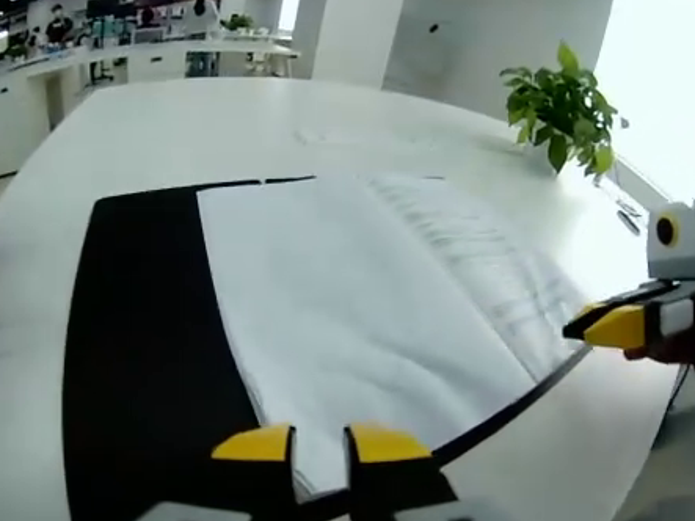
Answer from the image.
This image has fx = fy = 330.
Give the depth of the spot at pixel (253, 280) relative to the camera. Use a full sentence.
=> Along the camera's viewing axis, the spot at pixel (253, 280) is 0.232m out.
At what distance from the camera does the spot at pixel (512, 443) appear? Use a full sentence.
=> The spot at pixel (512, 443) appears at a camera distance of 0.172m.
Does the spot at pixel (389, 220) appear deeper in the image than the spot at pixel (342, 132)? Yes or no?
=> no
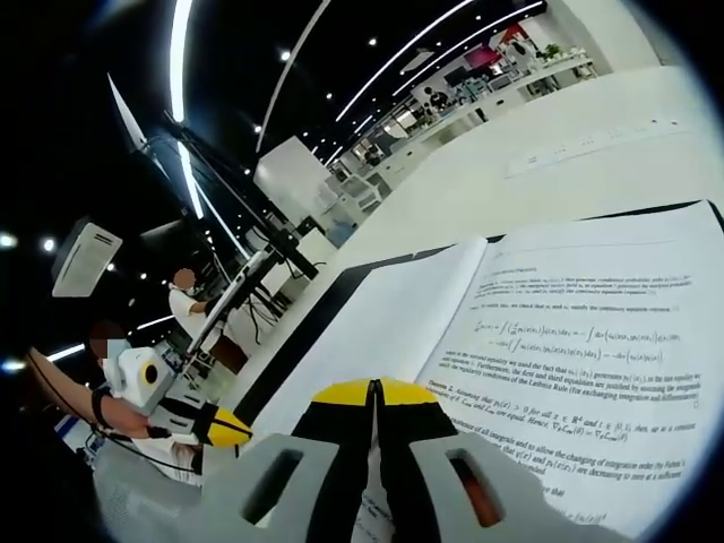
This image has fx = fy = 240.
Give the depth of the spot at pixel (352, 177) relative to the camera. Use a full sentence.
=> Along the camera's viewing axis, the spot at pixel (352, 177) is 3.074m out.
At what distance from the camera does the spot at pixel (267, 183) appear? Use a full sentence.
=> The spot at pixel (267, 183) appears at a camera distance of 4.139m.
Does the spot at pixel (476, 425) appear deeper in the image than the spot at pixel (196, 431)? Yes or no?
=> no
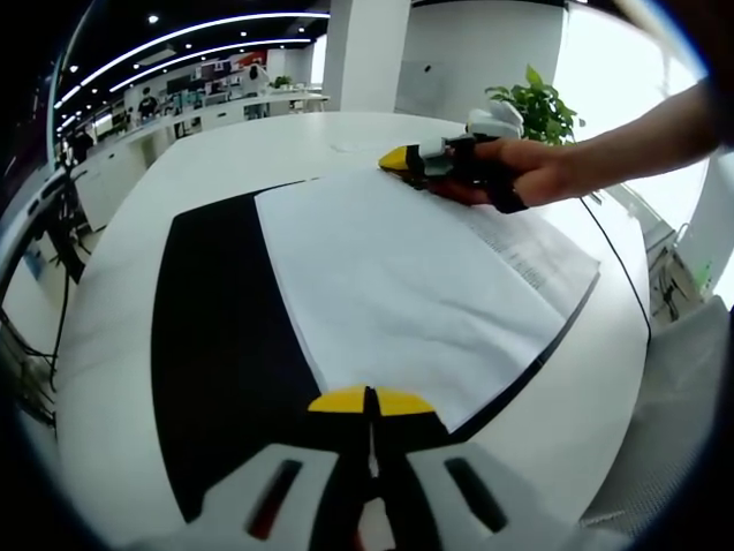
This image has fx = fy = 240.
Give the depth of the spot at pixel (540, 241) relative to the camera. Use a full sentence.
=> Along the camera's viewing axis, the spot at pixel (540, 241) is 0.240m out.
At what distance from the camera does the spot at pixel (248, 361) appear? Use a full sentence.
=> The spot at pixel (248, 361) appears at a camera distance of 0.125m.
Does the spot at pixel (384, 78) appear deeper in the image than the spot at pixel (183, 399)? Yes or no?
=> yes
